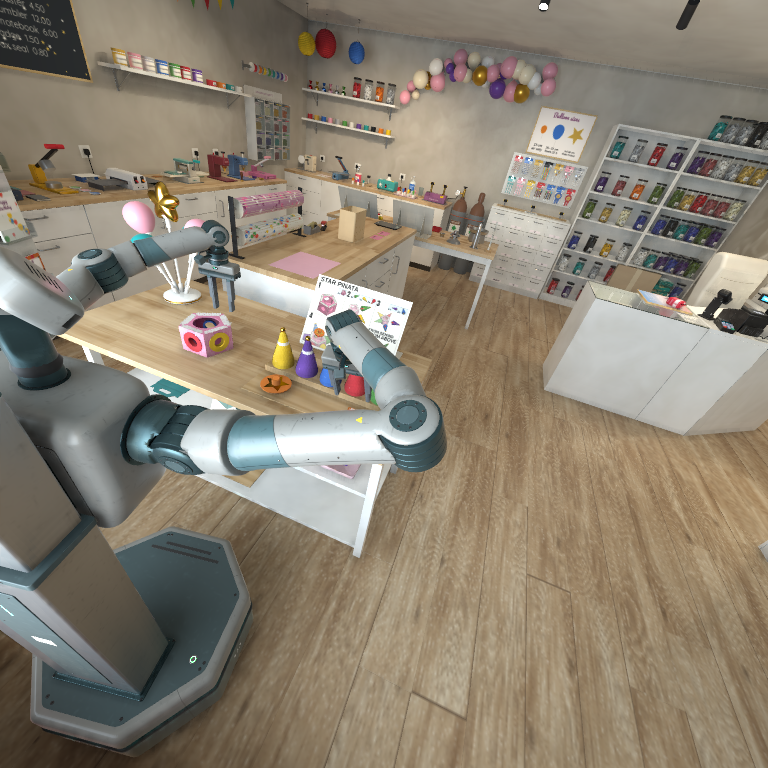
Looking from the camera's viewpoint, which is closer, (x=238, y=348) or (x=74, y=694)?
(x=74, y=694)

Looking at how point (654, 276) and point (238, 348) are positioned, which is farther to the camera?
point (654, 276)

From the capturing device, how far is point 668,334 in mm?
2426

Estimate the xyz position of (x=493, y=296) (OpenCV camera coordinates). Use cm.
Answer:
(149.4, -119.3, 465.5)

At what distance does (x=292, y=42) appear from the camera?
4.263 meters

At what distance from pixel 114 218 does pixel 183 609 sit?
2706 millimetres

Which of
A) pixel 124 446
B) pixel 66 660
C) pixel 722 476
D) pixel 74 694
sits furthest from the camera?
pixel 722 476

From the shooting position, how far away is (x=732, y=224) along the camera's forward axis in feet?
12.570

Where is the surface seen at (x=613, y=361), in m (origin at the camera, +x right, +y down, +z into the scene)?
(1.780, -0.175, 2.647)

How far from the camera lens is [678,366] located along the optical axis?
251.3cm

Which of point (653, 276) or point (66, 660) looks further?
point (653, 276)

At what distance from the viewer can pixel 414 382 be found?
22.96 inches

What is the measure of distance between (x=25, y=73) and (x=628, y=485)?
4756 millimetres

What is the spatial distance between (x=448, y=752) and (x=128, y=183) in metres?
3.787

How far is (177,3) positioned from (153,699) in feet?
15.436

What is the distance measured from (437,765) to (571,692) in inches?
22.94

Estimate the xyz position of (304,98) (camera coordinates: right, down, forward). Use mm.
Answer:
(-1121, -4024, 4811)

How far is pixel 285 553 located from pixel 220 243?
4.235 feet

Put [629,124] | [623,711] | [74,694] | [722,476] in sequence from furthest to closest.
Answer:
[629,124] > [722,476] > [623,711] > [74,694]

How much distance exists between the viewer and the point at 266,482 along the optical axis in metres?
1.710

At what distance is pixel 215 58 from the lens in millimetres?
3395

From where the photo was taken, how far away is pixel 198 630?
1054 millimetres

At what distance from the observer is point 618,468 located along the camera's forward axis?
233.3 centimetres
